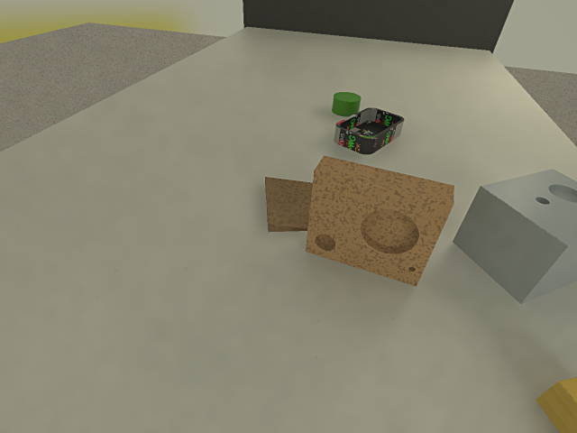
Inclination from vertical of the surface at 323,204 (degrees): 0
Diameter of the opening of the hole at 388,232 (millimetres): 44
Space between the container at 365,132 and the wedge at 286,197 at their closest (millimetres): 102
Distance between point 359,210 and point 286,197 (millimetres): 121
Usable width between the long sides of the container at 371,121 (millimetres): 56
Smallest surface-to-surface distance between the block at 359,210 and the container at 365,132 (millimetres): 184
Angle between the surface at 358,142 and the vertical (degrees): 0
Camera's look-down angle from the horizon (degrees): 40
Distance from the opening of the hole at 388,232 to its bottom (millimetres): 9
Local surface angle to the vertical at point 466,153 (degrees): 90
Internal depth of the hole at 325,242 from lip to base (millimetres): 9
